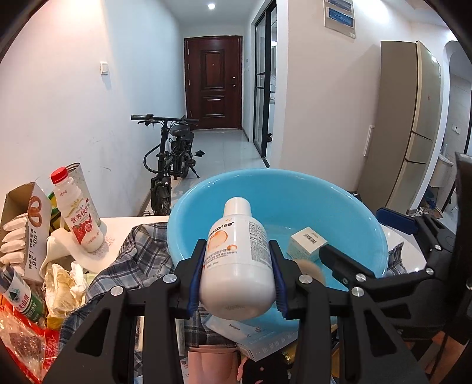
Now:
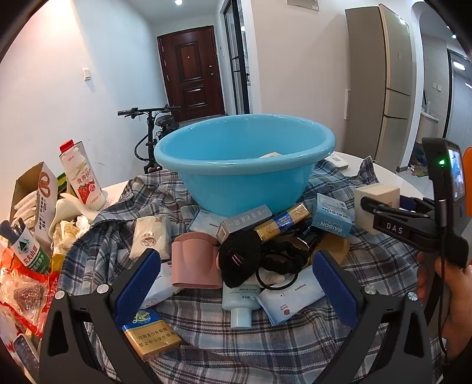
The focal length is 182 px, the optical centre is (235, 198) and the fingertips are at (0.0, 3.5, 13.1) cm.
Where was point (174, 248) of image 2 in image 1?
[192, 357]
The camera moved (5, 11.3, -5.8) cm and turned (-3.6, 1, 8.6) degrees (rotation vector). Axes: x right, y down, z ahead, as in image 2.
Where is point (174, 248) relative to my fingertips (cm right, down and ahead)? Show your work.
Same point in image 1: (192, 357)
Lens distortion: too large to triangulate
Estimated depth ~ 20.8 cm
Right of the camera ~ -7.4 cm
Down from the camera ~ 6.1 cm
Offset = (right, down, depth) - fingertips = (-7.4, 6.1, 20.8) - (0.0, 3.5, 13.1) = (-7.4, 2.6, 7.7) cm
If I closed now, would that point be between the fingertips? no
